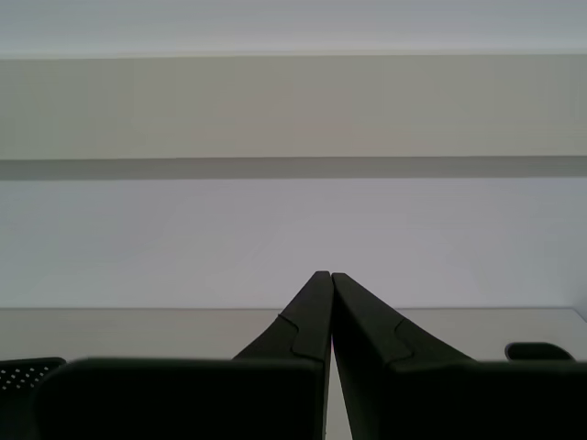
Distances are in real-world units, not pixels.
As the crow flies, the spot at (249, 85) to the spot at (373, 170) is 8 in.
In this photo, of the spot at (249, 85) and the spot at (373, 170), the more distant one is the spot at (373, 170).
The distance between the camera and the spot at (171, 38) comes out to 16 in.
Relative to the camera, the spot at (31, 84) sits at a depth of 16 in.
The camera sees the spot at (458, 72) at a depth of 16 in.
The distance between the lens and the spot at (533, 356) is 20 in.
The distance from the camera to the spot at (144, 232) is 22 in.
